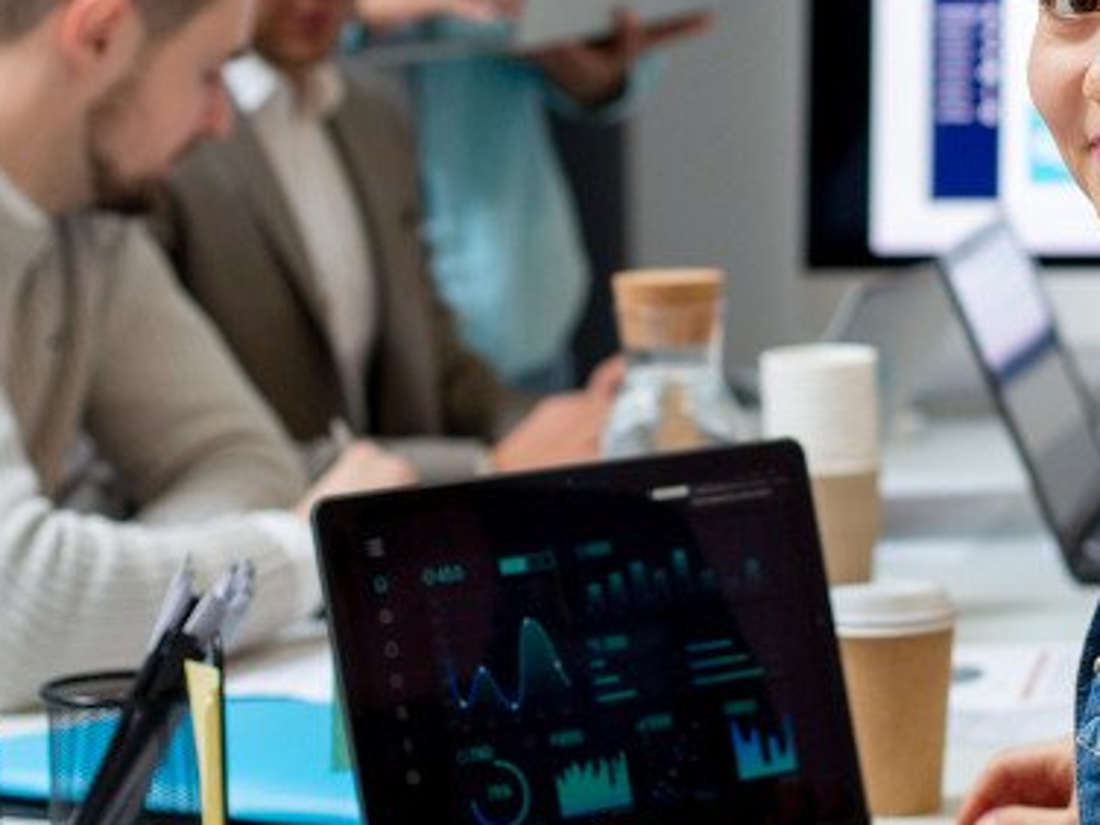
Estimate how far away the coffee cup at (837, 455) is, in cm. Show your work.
Opposite edges: (824, 343), (833, 586)
Real span ≈ 17.8 cm
Span in pixels = √((833 − 824)² + (586 − 343)²) = 243 px
Focal length ≈ 2960 px
Distance from the camera = focal length × real span ÷ span in pixels = 2960 × 17.8 ÷ 243 = 216.8 cm
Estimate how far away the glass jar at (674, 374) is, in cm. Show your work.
Opposite edges: (677, 267), (677, 451)
Real span ≈ 14.6 cm
Span in pixels = 451 − 267 = 184 px
Distance from the camera = focal length × real span ÷ span in pixels = 2960 × 14.6 ÷ 184 = 234.9 cm
